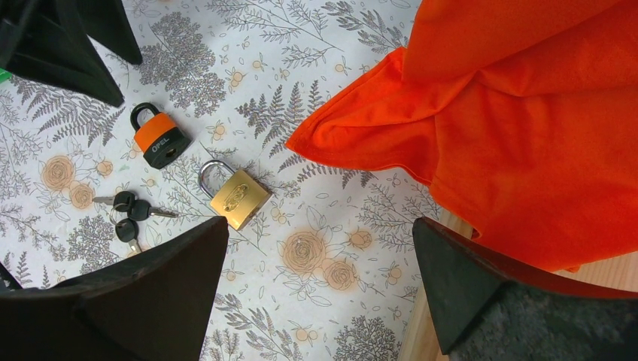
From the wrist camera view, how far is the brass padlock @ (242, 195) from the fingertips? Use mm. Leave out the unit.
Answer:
180
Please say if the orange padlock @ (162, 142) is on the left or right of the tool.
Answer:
left
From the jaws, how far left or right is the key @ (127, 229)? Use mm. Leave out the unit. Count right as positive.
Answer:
-201
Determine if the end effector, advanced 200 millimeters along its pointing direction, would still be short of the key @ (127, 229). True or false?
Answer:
false
